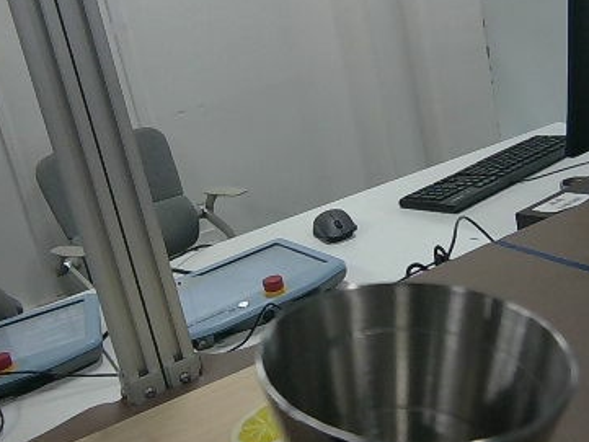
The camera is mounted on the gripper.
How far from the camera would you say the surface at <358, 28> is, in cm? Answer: About 280.5 cm
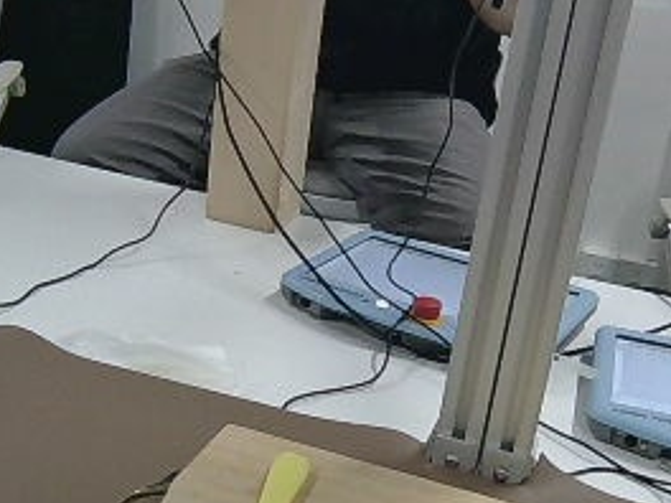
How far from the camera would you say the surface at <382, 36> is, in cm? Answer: About 169.3 cm
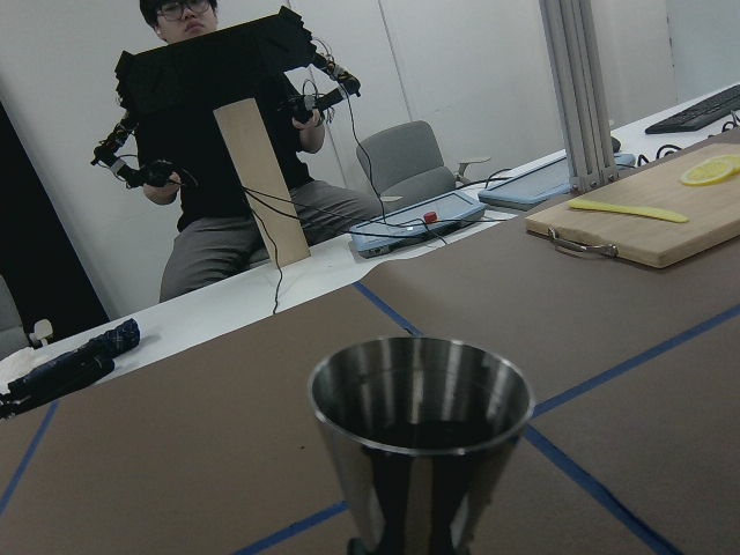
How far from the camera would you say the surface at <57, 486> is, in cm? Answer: About 48.2 cm
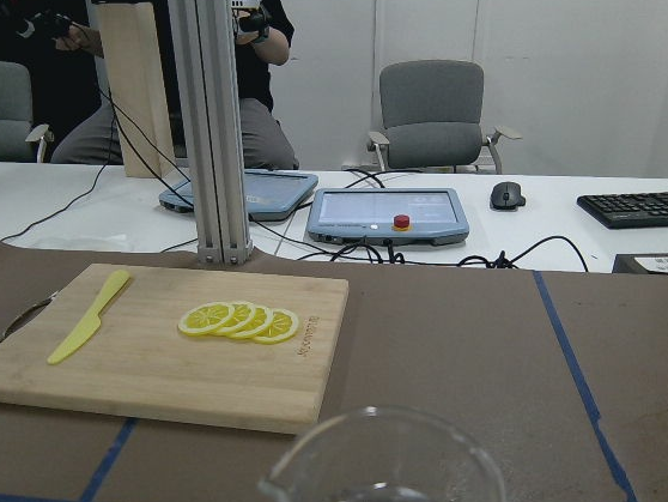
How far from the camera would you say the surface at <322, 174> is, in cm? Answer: About 135.0 cm
